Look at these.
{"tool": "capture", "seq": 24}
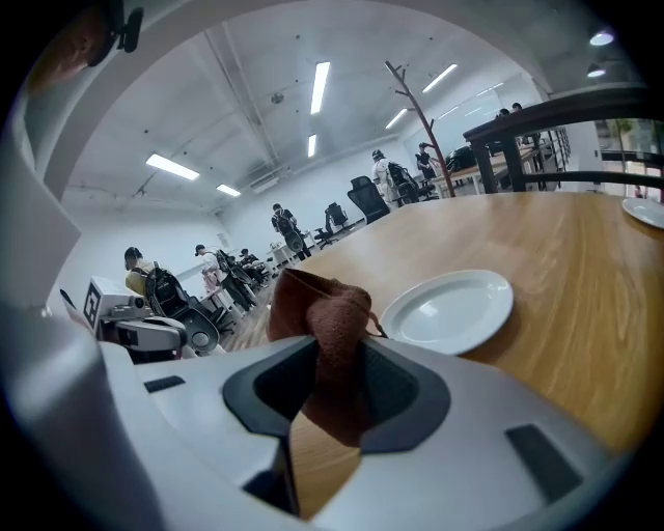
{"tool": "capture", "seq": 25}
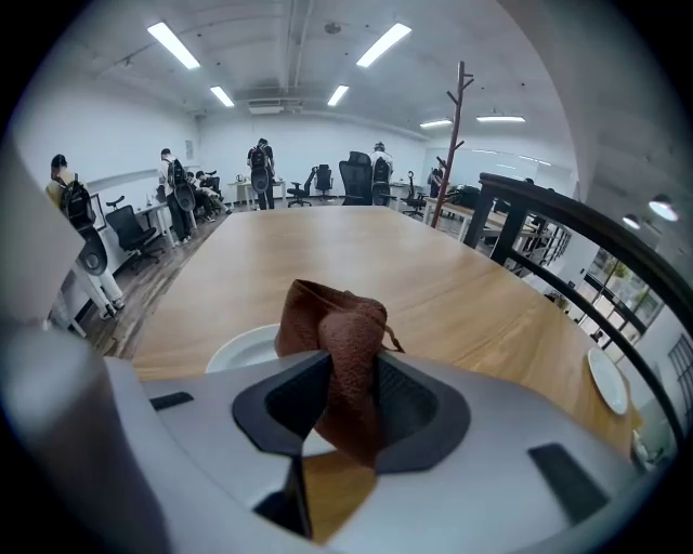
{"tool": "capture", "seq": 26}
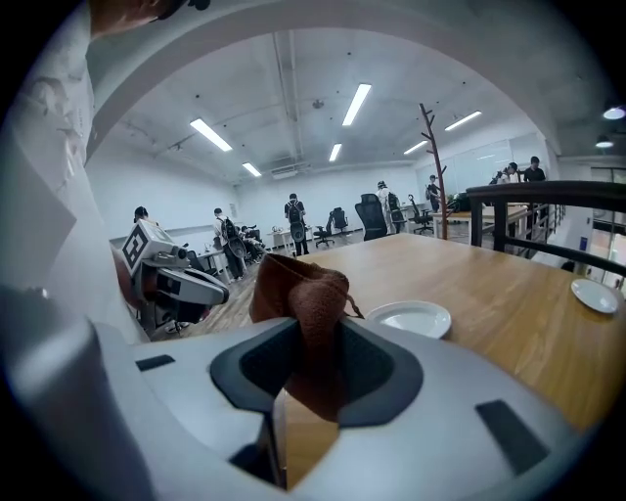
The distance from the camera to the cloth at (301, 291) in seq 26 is eleven centimetres.
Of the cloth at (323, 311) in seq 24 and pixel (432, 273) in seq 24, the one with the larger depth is pixel (432, 273) in seq 24.
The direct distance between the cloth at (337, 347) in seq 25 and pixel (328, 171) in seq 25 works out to five hundred thirty-one centimetres.
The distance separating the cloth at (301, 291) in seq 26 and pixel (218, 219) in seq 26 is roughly four hundred centimetres.
